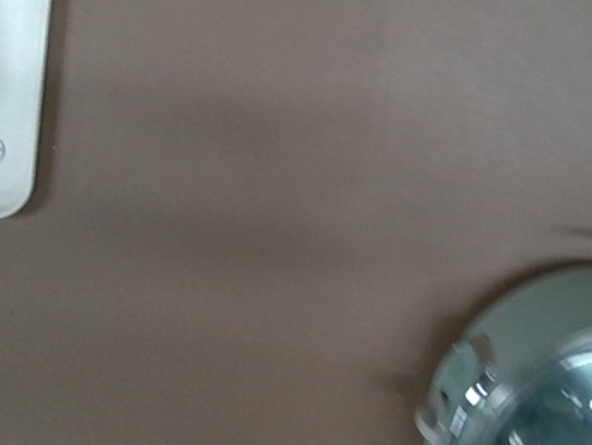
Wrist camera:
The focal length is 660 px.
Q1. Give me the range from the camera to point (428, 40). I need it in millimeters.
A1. Point (428, 40) sits about 480 mm away.

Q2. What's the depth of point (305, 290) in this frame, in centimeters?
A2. About 52.6 cm from the camera.

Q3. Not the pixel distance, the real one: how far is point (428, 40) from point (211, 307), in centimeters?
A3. That's roughly 26.6 cm.

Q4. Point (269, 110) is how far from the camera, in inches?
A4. Looks like 19.9 in.

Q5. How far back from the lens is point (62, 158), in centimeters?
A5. Around 53.2 cm.

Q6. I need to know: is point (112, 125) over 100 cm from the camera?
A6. Nope.

